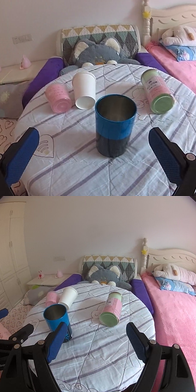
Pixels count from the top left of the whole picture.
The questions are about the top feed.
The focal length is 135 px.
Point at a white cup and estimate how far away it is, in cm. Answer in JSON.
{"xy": [84, 90], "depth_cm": 34.5}
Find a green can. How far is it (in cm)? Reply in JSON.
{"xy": [157, 91], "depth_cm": 29.8}
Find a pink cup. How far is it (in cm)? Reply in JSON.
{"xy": [59, 97], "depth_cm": 33.1}
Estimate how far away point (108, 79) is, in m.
0.475
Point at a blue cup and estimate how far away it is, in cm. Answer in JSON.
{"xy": [114, 124], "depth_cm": 18.0}
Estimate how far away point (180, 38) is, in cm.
95.8
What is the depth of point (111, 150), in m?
0.222
